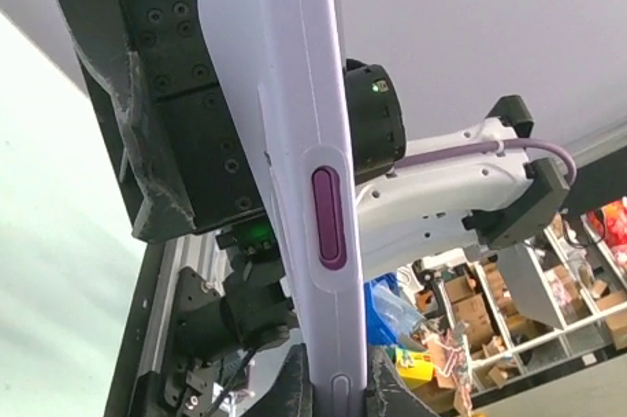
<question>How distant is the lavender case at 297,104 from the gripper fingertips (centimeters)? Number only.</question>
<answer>7.7</answer>
